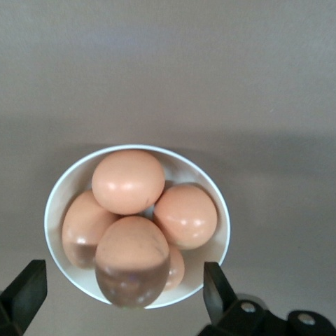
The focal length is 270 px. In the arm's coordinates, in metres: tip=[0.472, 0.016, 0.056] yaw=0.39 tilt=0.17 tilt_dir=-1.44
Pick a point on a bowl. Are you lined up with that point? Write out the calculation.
Bowl: pixel (56, 203)
Going straight down, the gripper lands at: (127, 267)
Gap right in the picture ~ -0.048 m
Gap up in the picture ~ 0.033 m
Picture right, in the arm's axes = (cos(yaw), sin(yaw)) = (cos(0.39), sin(0.39)) = (0.925, 0.380)
Picture up, in the arm's axes = (-sin(yaw), cos(yaw)) = (-0.380, 0.925)
Move = gap right * picture right + gap up * picture up = -0.048 * (0.925, 0.380) + 0.033 * (-0.380, 0.925) = (-0.057, 0.012) m
New position = tip + move = (0.472, 0.016) + (-0.057, 0.012) = (0.415, 0.028) m
Distance to move = sqrt((-0.057)**2 + 0.012**2) = 0.058 m
Lined up (within 0.02 m)? 0.058 >= 0.02, so no
